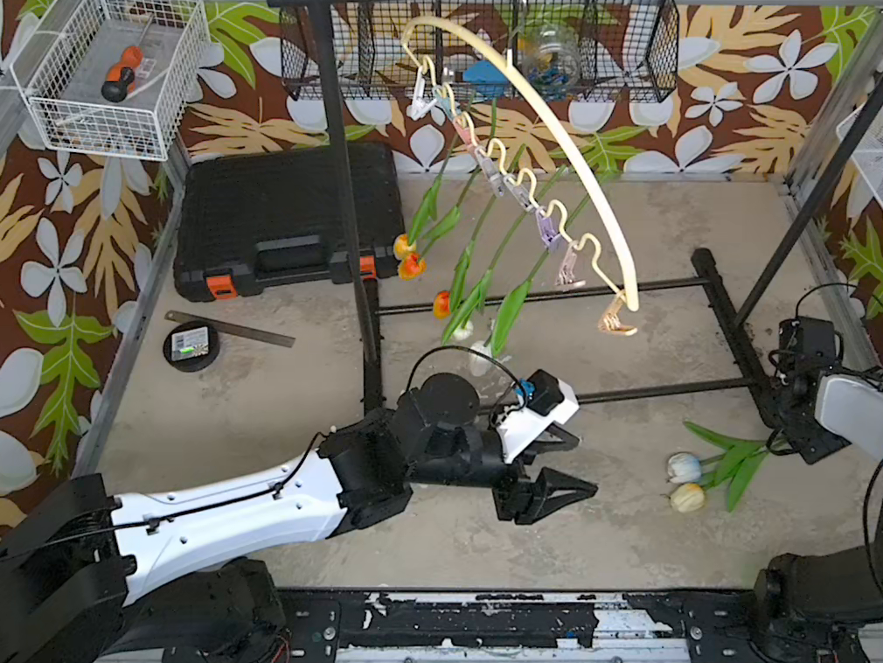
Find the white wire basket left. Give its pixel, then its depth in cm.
(110, 72), 81.8 cm
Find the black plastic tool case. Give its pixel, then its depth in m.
(256, 217), 1.068 m
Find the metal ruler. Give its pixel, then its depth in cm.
(245, 332), 101.8 cm
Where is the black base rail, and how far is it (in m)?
(399, 628), 0.768 m
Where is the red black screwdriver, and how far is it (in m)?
(118, 84), 0.810 m
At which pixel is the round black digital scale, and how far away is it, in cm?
(190, 347), 97.7 cm
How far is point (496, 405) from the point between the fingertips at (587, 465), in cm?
14.6
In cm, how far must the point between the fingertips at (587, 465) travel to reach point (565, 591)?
22.0
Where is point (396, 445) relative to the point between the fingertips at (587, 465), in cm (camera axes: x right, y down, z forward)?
-19.4, -5.1, -9.4
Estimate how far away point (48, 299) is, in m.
0.855
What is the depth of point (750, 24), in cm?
101.8
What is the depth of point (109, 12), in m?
0.948
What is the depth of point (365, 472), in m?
0.581
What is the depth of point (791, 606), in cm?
64.3
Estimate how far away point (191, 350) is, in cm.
97.5
